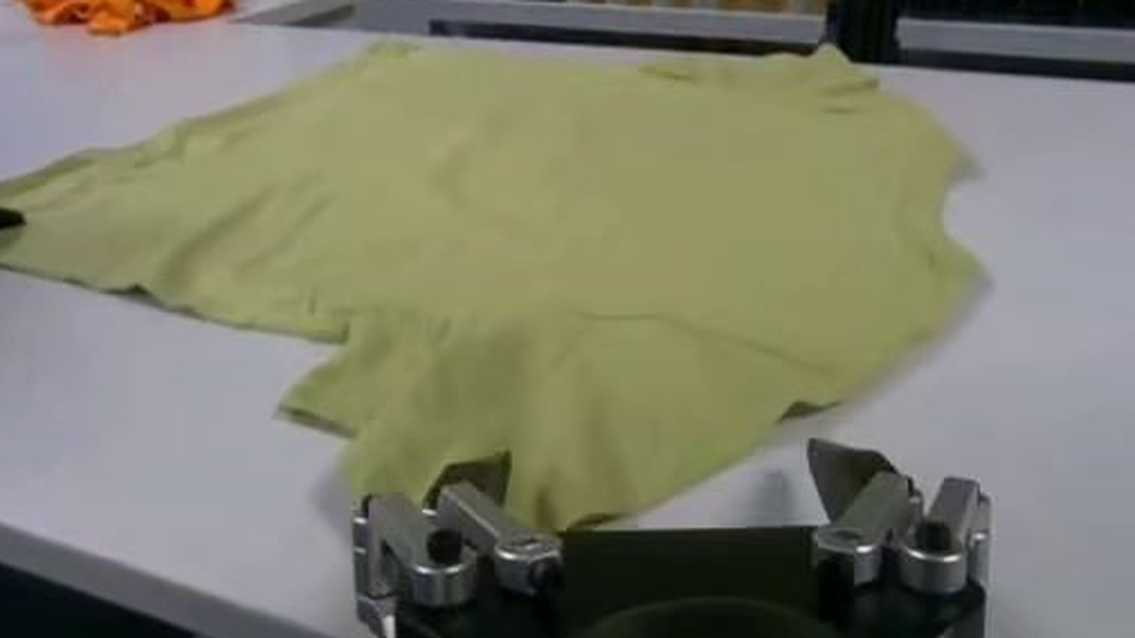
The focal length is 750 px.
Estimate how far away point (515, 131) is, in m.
0.521
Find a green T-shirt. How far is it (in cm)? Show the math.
Pixel: (610, 259)
Endpoints: (52, 277), (964, 291)
Apparent size = sqrt((964 - 52)**2 + (291 - 277)**2) = 912 px
Real size ~ 43.8 cm
Depth = focal length * real size / apparent size = 750 * 43.8 / 912 = 36.0 cm
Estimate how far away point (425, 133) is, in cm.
52.2
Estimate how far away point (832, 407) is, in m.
0.278
